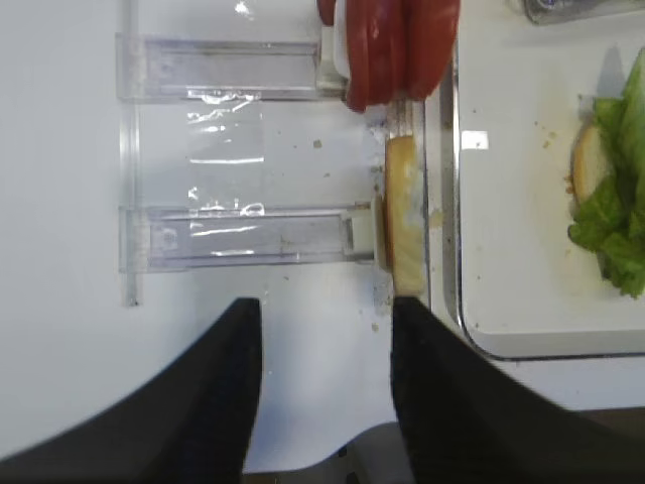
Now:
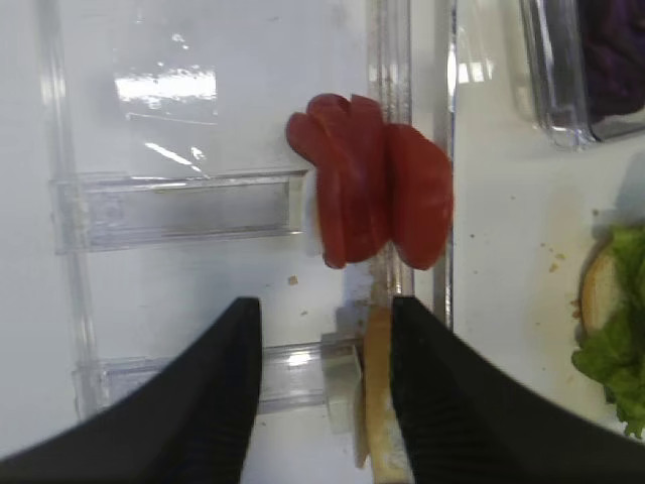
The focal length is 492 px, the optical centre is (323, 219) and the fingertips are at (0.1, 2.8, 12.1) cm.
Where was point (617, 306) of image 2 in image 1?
[604, 173]
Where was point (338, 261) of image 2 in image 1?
[360, 100]
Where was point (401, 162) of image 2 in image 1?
out of view
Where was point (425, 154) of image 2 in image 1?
out of view
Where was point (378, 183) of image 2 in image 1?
[397, 9]
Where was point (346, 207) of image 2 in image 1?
[371, 14]
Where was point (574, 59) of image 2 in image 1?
out of view
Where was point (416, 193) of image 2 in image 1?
[428, 6]
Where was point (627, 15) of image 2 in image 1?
out of view
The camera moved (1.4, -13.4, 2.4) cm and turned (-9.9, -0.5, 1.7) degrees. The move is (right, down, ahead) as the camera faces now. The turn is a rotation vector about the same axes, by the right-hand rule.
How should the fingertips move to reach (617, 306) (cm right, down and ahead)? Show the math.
In image 1: (604, 173)
Lens distortion: small
Corrected for the turn = (604, 173) rotated by (9.9, 0.5, -1.7) degrees = (616, 76)
Disparity in y = 76 - 306 = -230 px
Pixels from centre = 76 - 219 = -143 px
Depth = (focal length * move down - pixels from centre * move ahead) / disparity = (492 * (-13.4) - (-143) * 2.4) / (-230) = (-6592.8 - (-343.2)) / (-230) = -6249.6 / (-230) = 27.2 cm
Right of the camera ~ 16.0 cm
Down from the camera ~ 4.7 cm
Offset = (right, down, depth) - fingertips = (16.0, 4.7, 27.2) - (0.1, 2.8, 12.1) = (15.9, 1.9, 15.1) cm
Between the fingers? no
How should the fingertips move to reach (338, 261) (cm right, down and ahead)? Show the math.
In image 1: (360, 100)
Lens distortion: small
Corrected for the turn = (360, 100) rotated by (9.9, 0.5, -1.7) degrees = (362, 4)
Disparity in y = 4 - 261 = -257 px
Pixels from centre = 4 - 219 = -215 px
Depth = (focal length * move down - pixels from centre * move ahead) / disparity = (492 * (-13.4) - (-215) * 2.4) / (-257) = (-6592.8 - (-516)) / (-257) = -6076.8 / (-257) = 23.6 cm
Right of the camera = (x - centre x) * depth / focal length = (338 - 323) * 23.6 / 492 = 0.7 cm
Down from the camera = (y - centre y) * depth / focal length = (261 - 219) * 23.6 / 492 = 2.0 cm
Offset = (right, down, depth) - fingertips = (0.7, 2.0, 23.6) - (0.1, 2.8, 12.1) = (0.6, -0.8, 11.5) cm
Between the fingers? no
